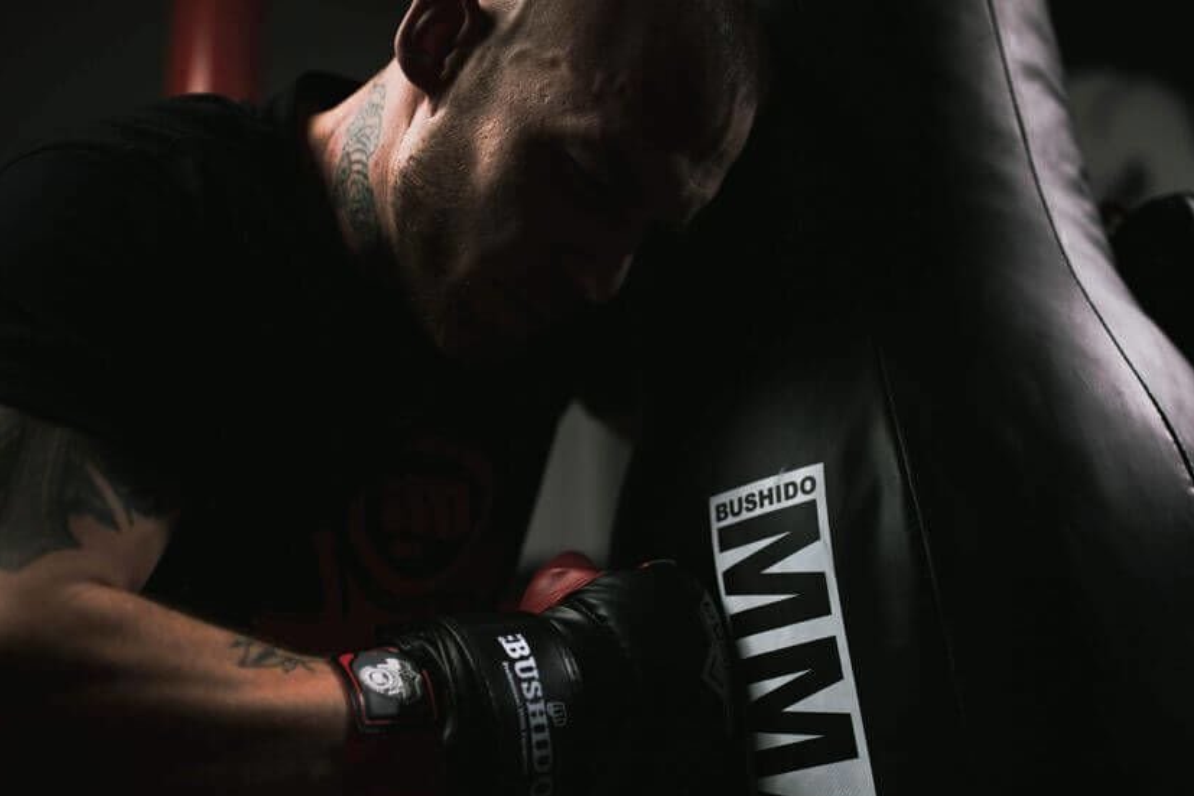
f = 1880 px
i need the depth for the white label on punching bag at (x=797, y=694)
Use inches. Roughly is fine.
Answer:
Somewhere near 51 in.
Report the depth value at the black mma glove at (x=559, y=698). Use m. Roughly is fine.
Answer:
Approximately 1.23 m.
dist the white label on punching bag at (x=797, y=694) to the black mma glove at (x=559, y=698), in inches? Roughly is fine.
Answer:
About 7 in.
